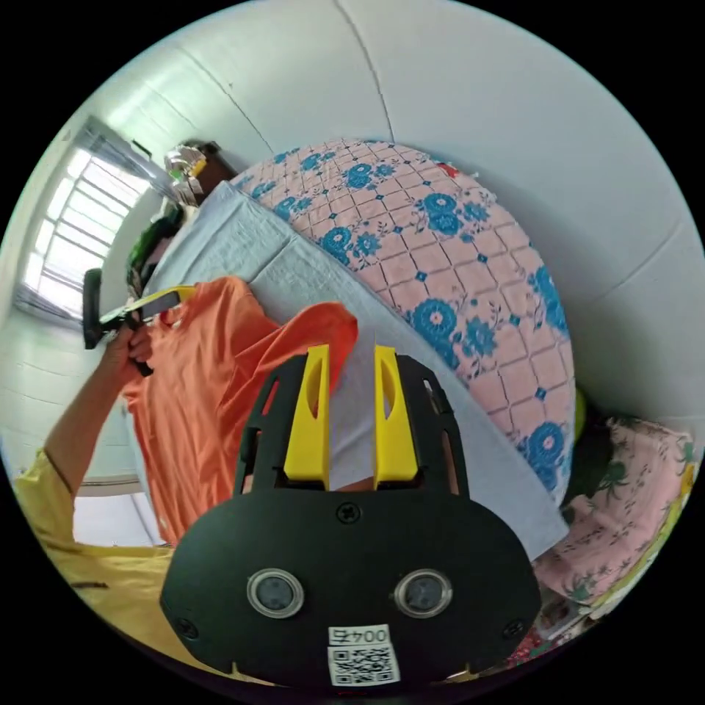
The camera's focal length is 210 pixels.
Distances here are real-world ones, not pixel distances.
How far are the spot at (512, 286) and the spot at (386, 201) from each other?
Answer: In the real scene, the spot at (512, 286) and the spot at (386, 201) are separated by 7.9 in, point to point.
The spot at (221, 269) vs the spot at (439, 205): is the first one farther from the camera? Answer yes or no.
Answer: Yes
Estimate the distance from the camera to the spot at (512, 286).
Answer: The spot at (512, 286) is at a depth of 6.7 in.
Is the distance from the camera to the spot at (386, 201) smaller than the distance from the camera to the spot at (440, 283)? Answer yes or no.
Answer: No
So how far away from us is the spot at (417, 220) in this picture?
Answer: Relative to the camera, the spot at (417, 220) sits at a depth of 8.6 in.
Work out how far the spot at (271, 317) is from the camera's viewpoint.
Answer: Looking through the camera, the spot at (271, 317) is about 9.8 in away.
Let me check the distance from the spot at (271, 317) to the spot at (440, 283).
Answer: As the crow flies, the spot at (271, 317) to the spot at (440, 283) is 8.1 in.
